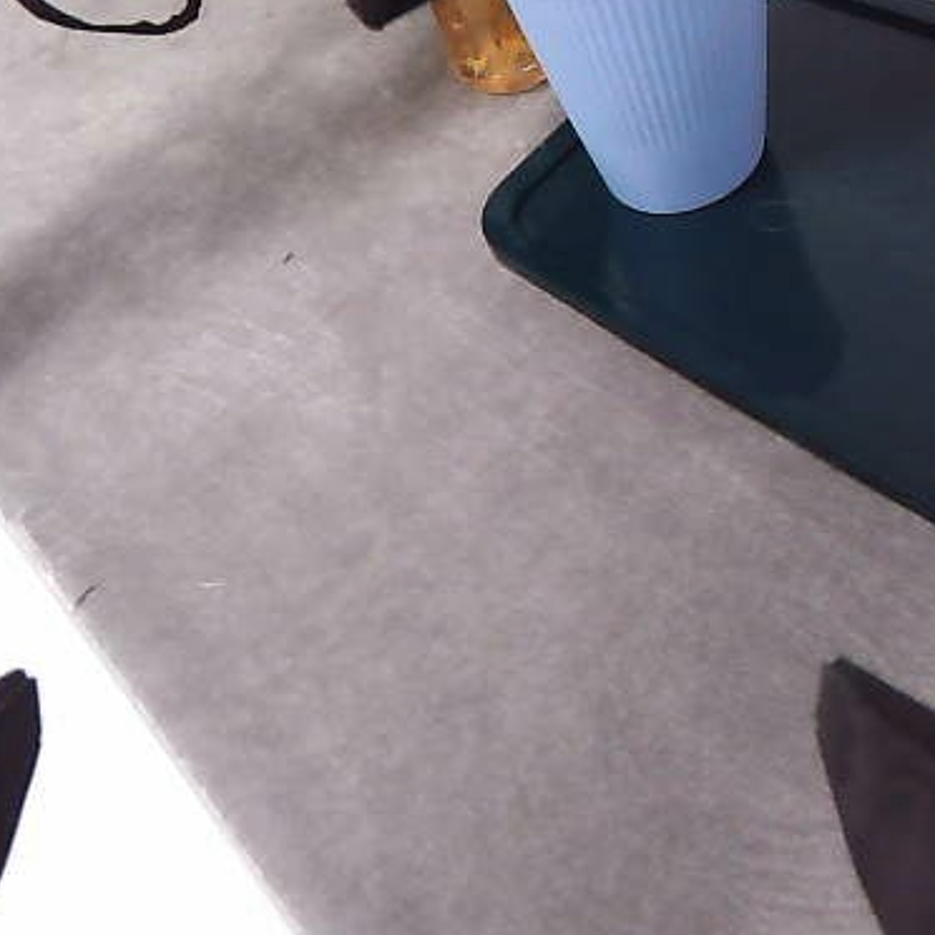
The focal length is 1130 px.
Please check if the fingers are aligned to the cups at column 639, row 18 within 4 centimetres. no
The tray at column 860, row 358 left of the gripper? no
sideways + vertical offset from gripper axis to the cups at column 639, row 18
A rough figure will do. You'd move 6 centimetres right and 6 centimetres up.
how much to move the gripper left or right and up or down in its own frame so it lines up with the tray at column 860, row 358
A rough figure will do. Move the gripper 13 centimetres right and 3 centimetres down.
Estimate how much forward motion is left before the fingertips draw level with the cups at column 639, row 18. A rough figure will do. Estimated 23 centimetres.
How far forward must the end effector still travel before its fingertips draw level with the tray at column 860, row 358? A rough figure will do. About 21 centimetres.
